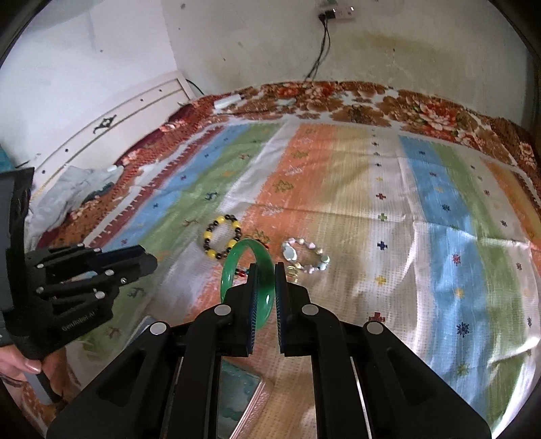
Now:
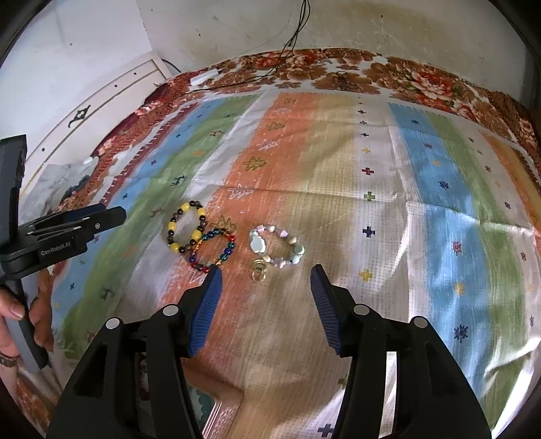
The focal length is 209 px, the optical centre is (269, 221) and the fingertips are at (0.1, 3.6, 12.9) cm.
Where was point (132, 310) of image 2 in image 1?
[164, 308]
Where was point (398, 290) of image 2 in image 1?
[407, 292]
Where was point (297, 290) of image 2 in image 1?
[323, 292]
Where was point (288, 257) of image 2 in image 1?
[316, 265]
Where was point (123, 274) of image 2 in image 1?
[156, 275]
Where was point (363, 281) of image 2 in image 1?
[378, 285]
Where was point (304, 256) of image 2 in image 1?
[329, 264]
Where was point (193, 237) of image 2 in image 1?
[229, 245]
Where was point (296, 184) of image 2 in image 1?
[320, 205]
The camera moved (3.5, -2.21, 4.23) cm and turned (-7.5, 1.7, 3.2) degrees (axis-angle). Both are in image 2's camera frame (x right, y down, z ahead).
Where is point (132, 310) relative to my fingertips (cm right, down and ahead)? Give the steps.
In image 1: (164, 308)
Lens distortion: too large to triangulate
Depth ≈ 21.6 cm
Right of the camera ≈ -18.4 cm
Down from the camera ≈ 11.9 cm
Offset = (right, down, depth) − fingertips = (-18.4, 11.9, 21.6) − (0.1, 3.6, 12.9) = (-18.5, 8.3, 8.7) cm
Between the fingers? no
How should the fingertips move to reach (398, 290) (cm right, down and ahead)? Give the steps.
In image 1: (407, 292)
Lens distortion: too large to triangulate
Depth ≈ 18.4 cm
Right of the camera ≈ 13.9 cm
Down from the camera ≈ 7.5 cm
Offset = (right, down, depth) − fingertips = (13.9, 7.5, 18.4) − (0.1, 3.6, 12.9) = (13.8, 3.9, 5.5) cm
Between the fingers? no
